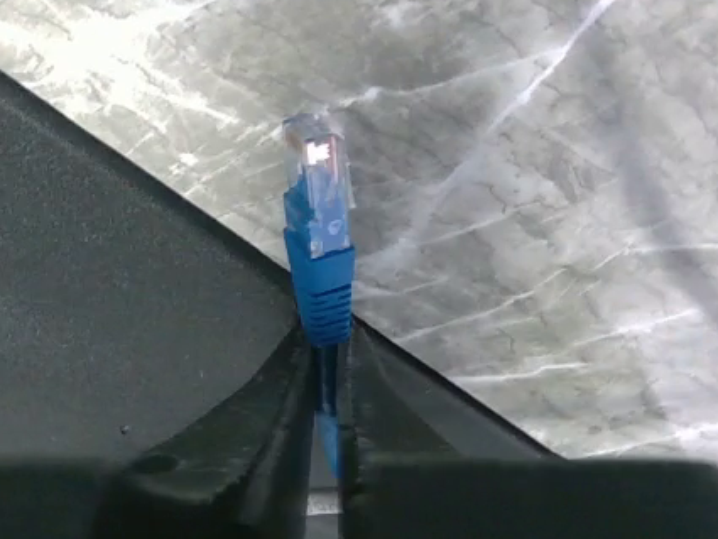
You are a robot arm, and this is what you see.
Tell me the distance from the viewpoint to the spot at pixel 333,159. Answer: 10.8 centimeters.
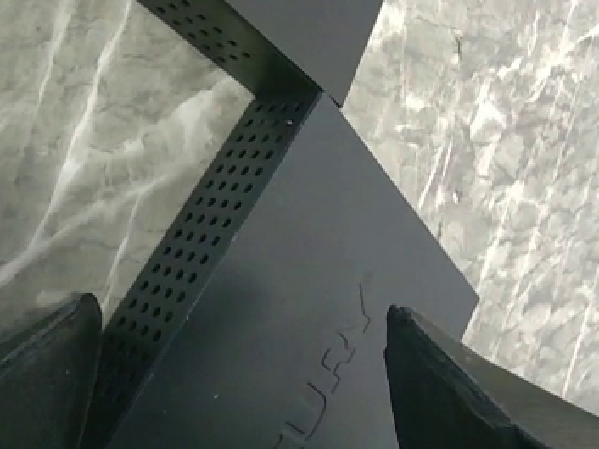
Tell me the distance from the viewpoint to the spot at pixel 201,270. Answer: 14.7 centimeters.
